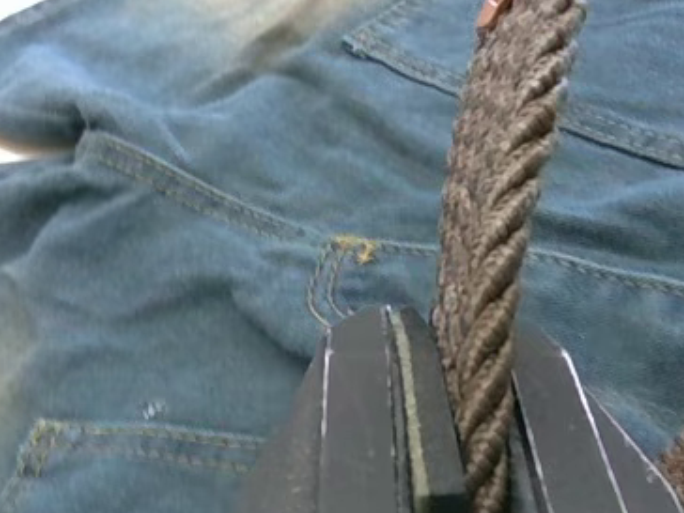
> Which would the camera see as farther away: the spot at pixel (61, 331) or the spot at pixel (119, 44)?
spot at pixel (119, 44)
> Can you tell me whether the spot at pixel (624, 388) or the spot at pixel (617, 138) is closer to the camera?
spot at pixel (624, 388)
> distance from camera to the spot at pixel (371, 361) in meters? Digits only.
0.072
> how about the spot at pixel (513, 374), is it farther than 0.2 m from the camera
no
